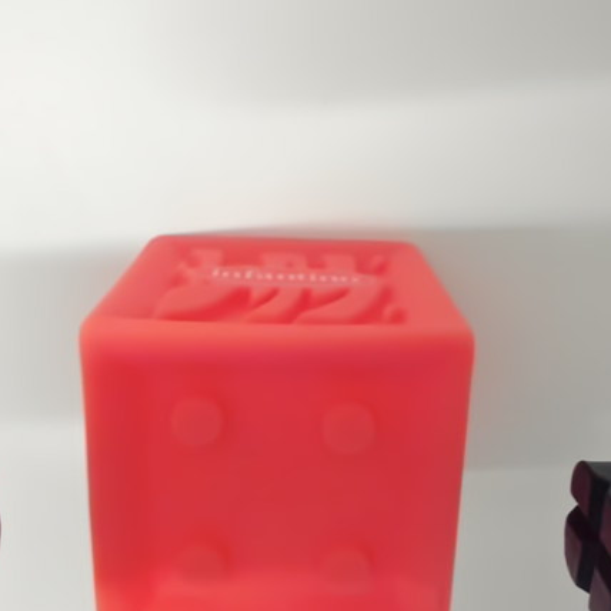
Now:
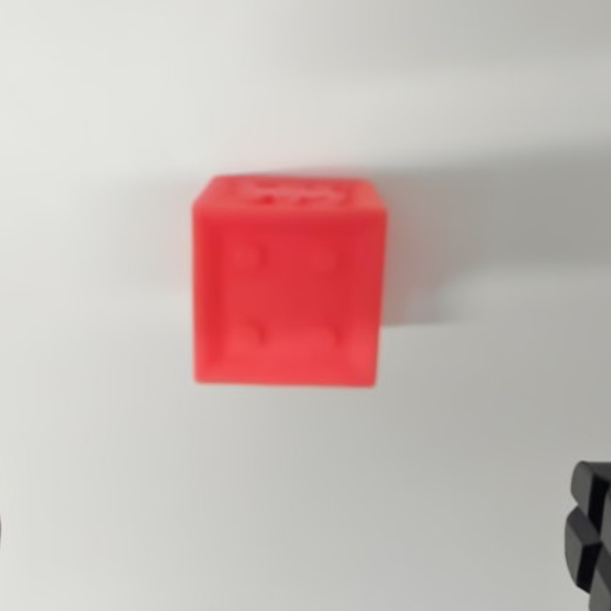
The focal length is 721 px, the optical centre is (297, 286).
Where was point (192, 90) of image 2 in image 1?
[108, 91]
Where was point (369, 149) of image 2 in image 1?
[415, 190]
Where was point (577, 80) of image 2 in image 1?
out of view
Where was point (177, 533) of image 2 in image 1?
out of view
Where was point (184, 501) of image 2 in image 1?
out of view
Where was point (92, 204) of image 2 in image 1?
out of view
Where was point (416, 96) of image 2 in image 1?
[499, 99]
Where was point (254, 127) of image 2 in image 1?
[219, 154]
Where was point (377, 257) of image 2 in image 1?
[456, 422]
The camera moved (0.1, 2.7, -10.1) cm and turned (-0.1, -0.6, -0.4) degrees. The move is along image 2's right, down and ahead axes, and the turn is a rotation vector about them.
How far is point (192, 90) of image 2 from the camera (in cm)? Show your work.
Same point in image 1: (108, 91)
Lens distortion: small
Without the rotation = (108, 91) rotated by (0.1, 0.6, 0.4) degrees = (117, 89)
Parallax in x = 117 - 192 = -75 px
Pixels from centre = 117 - 297 = -180 px
Depth = (focal length * move right - pixels from centre * move ahead) / parallax = (721 * 0.1 - (-180) * (-10.1)) / (-75) = (72.1 - 1818) / (-75) = -1745.9 / (-75) = 23.3 cm
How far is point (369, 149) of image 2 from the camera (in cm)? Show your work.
Same point in image 1: (415, 190)
Lens distortion: small
Without the rotation = (415, 190) rotated by (0.1, 0.6, 0.4) degrees = (423, 189)
Parallax in x = 423 - 369 = 54 px
Pixels from centre = 423 - 297 = 126 px
Depth = (focal length * move right - pixels from centre * move ahead) / parallax = (721 * 0.1 - 126 * (-10.1)) / 54 = (72.1 - (-1272.6)) / 54 = 1344.7 / 54 = 24.9 cm
